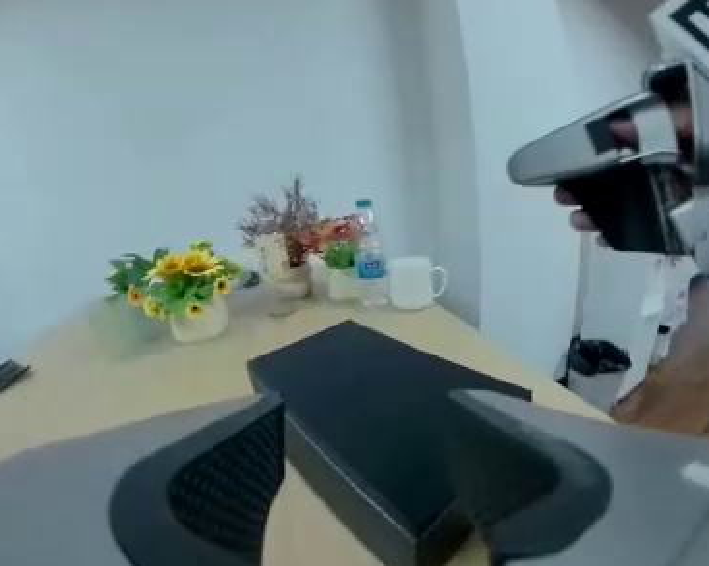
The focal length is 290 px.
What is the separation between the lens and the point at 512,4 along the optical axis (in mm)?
723

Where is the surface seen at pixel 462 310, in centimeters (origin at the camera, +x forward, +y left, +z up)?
(103.8, -40.0, -10.4)

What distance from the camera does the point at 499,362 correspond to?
37.4cm

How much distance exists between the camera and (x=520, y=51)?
0.777 m

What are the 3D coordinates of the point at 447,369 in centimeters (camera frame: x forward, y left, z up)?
(23.9, -7.9, -7.5)

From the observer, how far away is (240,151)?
875 millimetres

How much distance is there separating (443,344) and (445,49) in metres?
1.002

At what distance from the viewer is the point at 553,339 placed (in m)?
1.142

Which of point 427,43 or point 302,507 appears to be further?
point 427,43

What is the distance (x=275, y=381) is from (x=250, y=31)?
1106mm

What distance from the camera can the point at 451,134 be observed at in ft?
2.986

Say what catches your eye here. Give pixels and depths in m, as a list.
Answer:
- box (377, 418): 0.199 m

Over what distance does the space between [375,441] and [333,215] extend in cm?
90.7

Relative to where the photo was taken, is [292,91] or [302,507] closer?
[302,507]

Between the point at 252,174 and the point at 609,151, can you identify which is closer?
the point at 609,151

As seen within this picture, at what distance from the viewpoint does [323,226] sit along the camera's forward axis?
24.59 inches

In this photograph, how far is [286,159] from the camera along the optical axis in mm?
922

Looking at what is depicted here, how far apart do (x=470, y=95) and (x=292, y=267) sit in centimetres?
76.3
